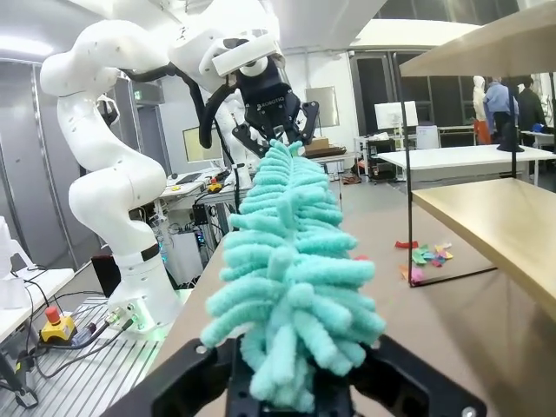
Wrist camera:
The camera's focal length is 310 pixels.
The surface at (499, 154) lies at roughly 1.6 metres from the camera.
The z-distance from the camera to the surface at (358, 105) is 6.1 metres.
From where the picture was taken, the surface at (530, 234) is about 0.2 metres away.
